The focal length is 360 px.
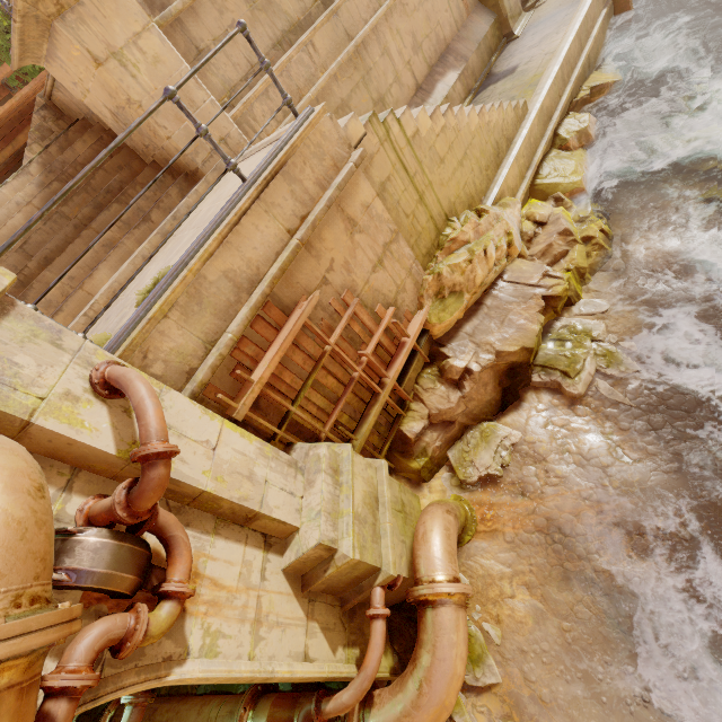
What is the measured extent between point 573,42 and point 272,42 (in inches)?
305

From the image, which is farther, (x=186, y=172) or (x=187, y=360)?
(x=186, y=172)

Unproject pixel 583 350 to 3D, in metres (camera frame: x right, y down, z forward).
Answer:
(3.55, -0.17, 5.76)

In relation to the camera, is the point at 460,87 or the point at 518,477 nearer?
the point at 518,477

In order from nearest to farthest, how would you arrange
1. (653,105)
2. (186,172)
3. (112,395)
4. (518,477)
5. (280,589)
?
1. (112,395)
2. (280,589)
3. (518,477)
4. (186,172)
5. (653,105)

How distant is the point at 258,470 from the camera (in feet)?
11.3

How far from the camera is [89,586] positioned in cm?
194

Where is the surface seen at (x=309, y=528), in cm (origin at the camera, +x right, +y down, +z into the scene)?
(-50, 164, 354)

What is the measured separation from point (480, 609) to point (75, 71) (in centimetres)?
875

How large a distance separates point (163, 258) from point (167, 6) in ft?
14.2

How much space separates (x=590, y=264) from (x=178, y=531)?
7.51 meters

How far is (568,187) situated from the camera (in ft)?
25.8

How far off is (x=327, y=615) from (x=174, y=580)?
202 centimetres

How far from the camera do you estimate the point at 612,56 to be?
1146 centimetres

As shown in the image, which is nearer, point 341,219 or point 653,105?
point 341,219

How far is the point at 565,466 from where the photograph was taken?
5078mm

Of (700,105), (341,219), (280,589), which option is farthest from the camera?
(700,105)

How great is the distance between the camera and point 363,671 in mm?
3432

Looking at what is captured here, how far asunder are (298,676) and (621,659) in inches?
136

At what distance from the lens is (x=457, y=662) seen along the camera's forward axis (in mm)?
3494

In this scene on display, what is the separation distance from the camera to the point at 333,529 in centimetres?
362

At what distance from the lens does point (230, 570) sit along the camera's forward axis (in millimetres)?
3010

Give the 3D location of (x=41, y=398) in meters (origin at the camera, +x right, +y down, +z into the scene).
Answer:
(-1.93, 0.23, 2.18)
